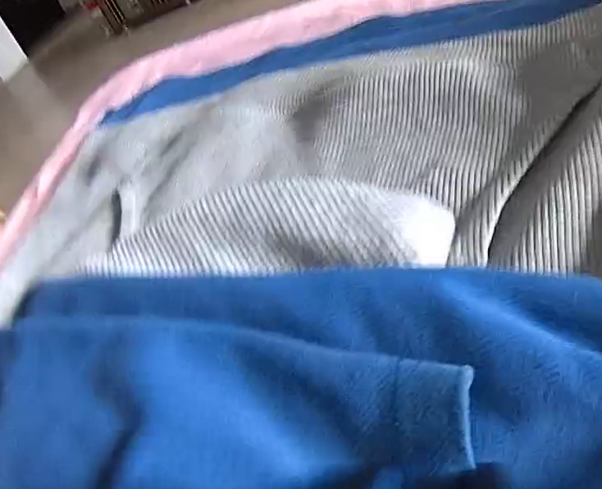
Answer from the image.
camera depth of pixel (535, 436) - 14.3 cm.
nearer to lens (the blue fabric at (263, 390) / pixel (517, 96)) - The blue fabric at (263, 390).
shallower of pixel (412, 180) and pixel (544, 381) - Pixel (544, 381).
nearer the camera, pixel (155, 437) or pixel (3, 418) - Pixel (155, 437).
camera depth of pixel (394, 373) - 15.9 cm.
